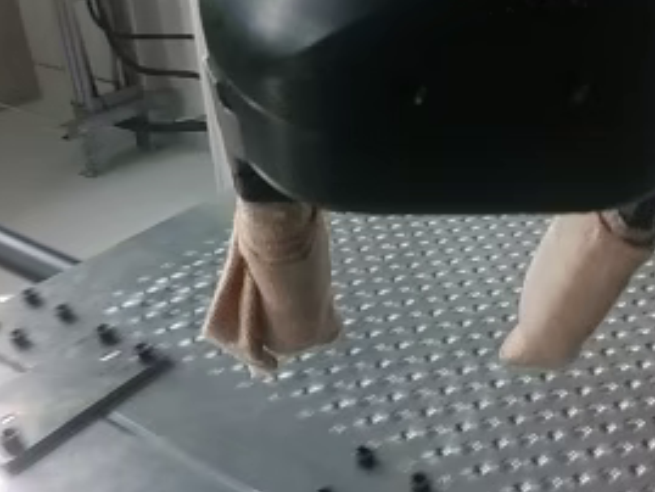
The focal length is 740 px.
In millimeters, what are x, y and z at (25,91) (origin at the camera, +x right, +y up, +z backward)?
(-1102, 564, -2860)

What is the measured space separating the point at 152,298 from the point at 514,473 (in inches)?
9.66

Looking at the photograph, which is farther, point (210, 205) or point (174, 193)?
point (174, 193)

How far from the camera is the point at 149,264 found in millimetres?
497

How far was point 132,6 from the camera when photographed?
89.81 inches

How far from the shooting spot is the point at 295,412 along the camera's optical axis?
36.6 centimetres

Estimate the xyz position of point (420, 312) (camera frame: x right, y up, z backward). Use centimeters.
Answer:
(5.6, -4.0, -44.0)

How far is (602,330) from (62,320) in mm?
316

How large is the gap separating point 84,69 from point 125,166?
0.293 metres

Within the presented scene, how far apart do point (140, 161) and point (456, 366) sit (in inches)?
81.52

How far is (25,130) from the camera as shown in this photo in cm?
257.4

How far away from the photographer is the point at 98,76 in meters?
2.376

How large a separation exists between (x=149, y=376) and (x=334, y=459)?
4.58 inches

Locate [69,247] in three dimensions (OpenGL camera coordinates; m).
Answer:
(-0.631, -0.005, -1.884)

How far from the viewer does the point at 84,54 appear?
2.211 meters

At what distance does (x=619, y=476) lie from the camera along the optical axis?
32.3 cm

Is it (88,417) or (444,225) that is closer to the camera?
(88,417)

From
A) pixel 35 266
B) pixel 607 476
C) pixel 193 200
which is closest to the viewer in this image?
pixel 607 476

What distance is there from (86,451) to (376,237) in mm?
247

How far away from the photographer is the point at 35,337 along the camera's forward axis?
0.432 meters

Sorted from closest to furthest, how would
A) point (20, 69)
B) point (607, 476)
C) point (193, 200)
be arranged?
1. point (607, 476)
2. point (193, 200)
3. point (20, 69)

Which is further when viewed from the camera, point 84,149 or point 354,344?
point 84,149

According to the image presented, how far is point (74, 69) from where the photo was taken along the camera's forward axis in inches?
86.81
